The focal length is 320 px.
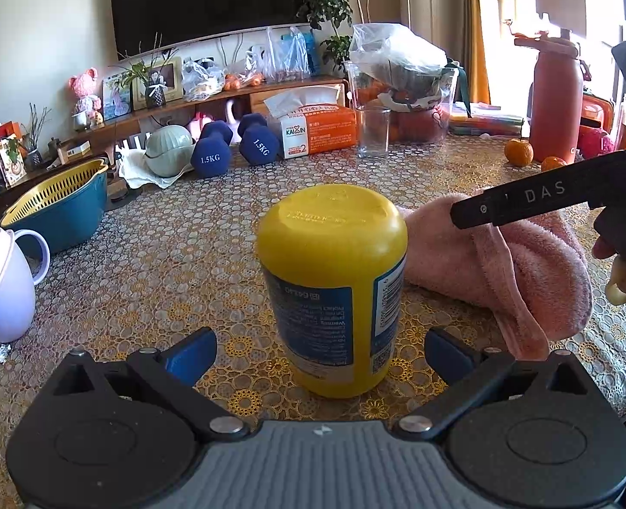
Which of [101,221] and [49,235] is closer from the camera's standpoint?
[49,235]

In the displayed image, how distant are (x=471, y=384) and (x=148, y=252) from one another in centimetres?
33.5

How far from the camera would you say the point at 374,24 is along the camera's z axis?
41.7 centimetres

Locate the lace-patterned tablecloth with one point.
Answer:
(187,241)

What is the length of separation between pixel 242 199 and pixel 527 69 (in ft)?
5.628

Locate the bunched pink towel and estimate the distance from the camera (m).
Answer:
(527, 267), 0.178 m

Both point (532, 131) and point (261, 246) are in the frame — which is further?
point (532, 131)

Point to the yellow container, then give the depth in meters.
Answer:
(331,284), 0.113 meters

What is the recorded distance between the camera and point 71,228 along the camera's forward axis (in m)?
0.319

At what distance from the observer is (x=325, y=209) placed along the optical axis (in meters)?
0.124

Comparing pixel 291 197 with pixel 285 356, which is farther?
pixel 285 356

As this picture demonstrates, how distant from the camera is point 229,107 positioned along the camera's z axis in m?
1.529

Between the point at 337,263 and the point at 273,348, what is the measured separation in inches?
4.84

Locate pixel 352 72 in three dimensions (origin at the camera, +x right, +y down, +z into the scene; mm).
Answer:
(71, -332, 520)

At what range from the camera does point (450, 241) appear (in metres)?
0.219

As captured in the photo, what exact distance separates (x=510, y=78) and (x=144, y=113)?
1.934 meters

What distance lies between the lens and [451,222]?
21.5 centimetres

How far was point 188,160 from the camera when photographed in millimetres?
473

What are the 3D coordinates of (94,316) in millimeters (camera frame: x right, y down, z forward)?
(-202, 57, 244)

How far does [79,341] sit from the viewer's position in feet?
0.718
